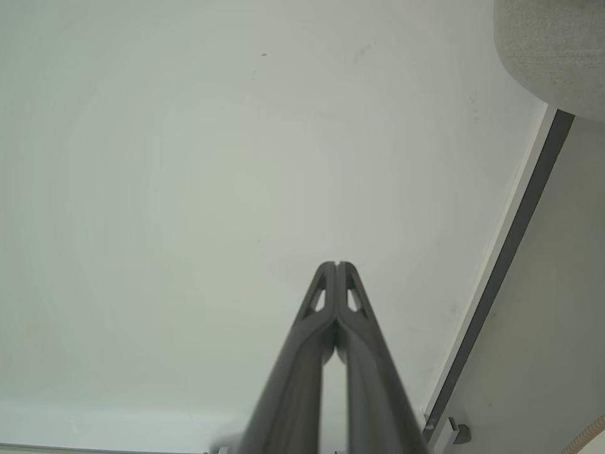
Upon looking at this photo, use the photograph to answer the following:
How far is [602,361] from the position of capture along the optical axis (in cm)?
42.5

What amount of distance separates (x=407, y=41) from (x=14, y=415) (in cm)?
150.0

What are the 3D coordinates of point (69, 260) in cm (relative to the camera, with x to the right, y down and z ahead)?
(-51.3, 7.6, 72.8)

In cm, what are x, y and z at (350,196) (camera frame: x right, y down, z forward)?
(9.8, -6.3, 63.2)

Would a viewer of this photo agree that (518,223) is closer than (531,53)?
No

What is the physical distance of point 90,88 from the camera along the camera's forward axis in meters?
0.569

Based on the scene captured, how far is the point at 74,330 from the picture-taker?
32.51 inches

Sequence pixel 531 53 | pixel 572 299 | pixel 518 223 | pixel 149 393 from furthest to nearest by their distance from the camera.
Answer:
pixel 149 393 > pixel 518 223 > pixel 572 299 > pixel 531 53

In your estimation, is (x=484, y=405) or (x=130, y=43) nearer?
(x=130, y=43)

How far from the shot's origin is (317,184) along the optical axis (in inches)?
24.62

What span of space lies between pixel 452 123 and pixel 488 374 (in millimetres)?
636

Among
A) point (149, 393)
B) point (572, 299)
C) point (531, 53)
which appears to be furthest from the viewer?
point (149, 393)

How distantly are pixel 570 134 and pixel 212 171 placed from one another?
696mm

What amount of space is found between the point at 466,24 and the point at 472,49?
0.039 meters

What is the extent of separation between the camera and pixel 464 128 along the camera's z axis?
55.8 cm

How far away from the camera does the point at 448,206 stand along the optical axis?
0.628m

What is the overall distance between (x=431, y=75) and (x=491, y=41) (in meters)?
0.110

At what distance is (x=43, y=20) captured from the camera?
52.5cm

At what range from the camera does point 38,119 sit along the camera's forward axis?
59.4 centimetres

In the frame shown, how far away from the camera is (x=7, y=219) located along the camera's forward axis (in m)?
0.682

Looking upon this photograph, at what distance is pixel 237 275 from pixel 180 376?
419 millimetres

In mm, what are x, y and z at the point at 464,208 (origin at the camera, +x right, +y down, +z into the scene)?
(345, -41, 627)

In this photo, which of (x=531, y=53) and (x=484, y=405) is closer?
(x=531, y=53)
